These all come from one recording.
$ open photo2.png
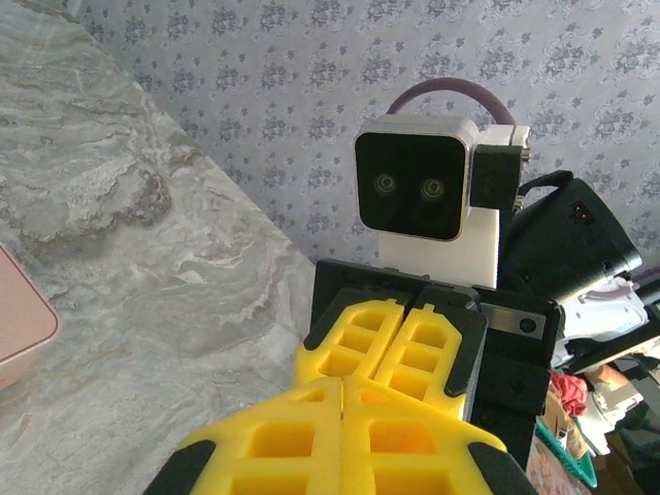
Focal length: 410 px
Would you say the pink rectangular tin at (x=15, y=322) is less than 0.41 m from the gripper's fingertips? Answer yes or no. Yes
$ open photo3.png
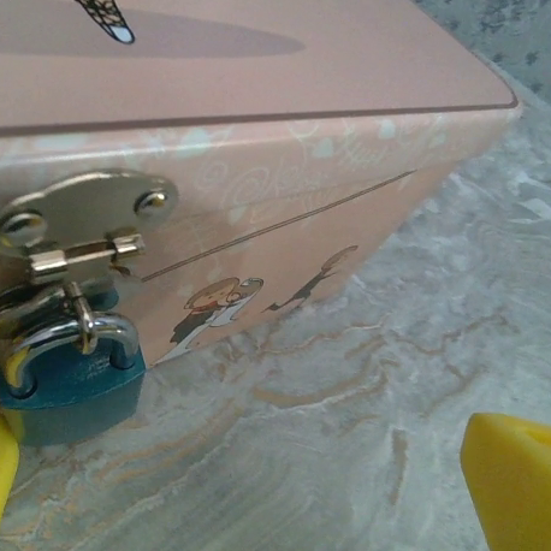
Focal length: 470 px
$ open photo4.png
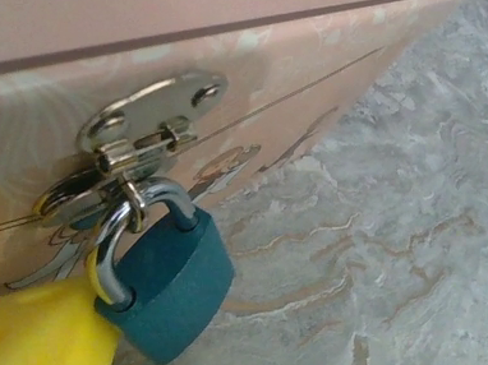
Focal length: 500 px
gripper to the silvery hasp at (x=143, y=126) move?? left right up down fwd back Left by 0.024 m, up by 0.040 m and back by 0.008 m
